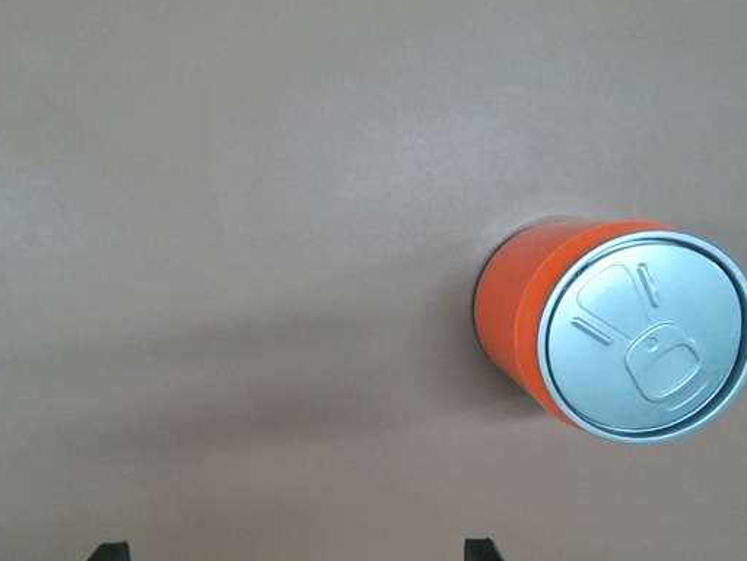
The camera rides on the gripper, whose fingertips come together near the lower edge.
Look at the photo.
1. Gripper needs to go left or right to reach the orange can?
right
